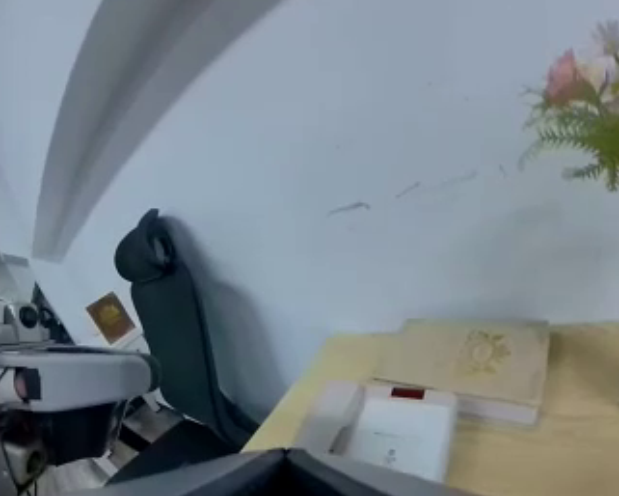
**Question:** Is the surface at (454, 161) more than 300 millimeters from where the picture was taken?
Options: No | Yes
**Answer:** Yes

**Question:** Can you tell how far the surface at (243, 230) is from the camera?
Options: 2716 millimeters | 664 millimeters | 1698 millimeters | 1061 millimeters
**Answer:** 664 millimeters

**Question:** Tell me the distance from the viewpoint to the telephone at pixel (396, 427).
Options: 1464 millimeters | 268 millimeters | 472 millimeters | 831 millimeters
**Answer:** 268 millimeters

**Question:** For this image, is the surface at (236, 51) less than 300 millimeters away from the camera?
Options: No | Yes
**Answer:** No

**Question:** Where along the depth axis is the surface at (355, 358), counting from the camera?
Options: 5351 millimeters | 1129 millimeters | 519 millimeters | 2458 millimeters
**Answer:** 519 millimeters

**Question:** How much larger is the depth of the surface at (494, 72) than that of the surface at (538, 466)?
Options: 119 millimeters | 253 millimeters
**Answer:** 119 millimeters

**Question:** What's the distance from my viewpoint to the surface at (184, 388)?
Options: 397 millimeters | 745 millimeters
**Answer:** 745 millimeters

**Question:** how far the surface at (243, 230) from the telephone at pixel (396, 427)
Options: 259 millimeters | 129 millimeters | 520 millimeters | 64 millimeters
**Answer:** 520 millimeters

